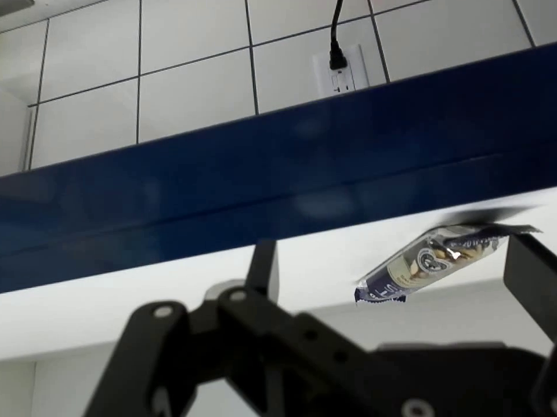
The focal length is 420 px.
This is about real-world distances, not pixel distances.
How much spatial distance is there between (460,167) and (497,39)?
502 millimetres

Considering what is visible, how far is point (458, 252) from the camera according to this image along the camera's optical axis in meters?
0.207

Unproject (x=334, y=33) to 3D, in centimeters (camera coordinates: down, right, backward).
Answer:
(-25.2, 8.1, -60.3)

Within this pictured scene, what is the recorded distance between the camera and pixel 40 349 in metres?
0.485

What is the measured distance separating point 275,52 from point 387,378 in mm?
668

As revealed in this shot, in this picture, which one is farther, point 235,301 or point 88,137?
point 88,137

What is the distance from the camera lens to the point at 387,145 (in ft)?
0.675

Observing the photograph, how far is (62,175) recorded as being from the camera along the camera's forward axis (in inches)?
10.19

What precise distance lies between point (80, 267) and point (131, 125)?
524mm

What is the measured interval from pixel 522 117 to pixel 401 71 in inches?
17.67

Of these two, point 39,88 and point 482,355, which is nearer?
point 482,355

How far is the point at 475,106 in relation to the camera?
7.84 inches

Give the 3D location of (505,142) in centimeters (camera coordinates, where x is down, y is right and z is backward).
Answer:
(-3.1, 10.6, -19.0)

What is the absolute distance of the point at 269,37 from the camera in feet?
2.278

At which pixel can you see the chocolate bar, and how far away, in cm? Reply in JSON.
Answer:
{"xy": [430, 262], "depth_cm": 22.2}

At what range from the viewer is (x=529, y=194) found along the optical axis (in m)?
0.181

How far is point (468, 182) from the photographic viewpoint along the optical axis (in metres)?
0.188

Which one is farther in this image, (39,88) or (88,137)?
(39,88)
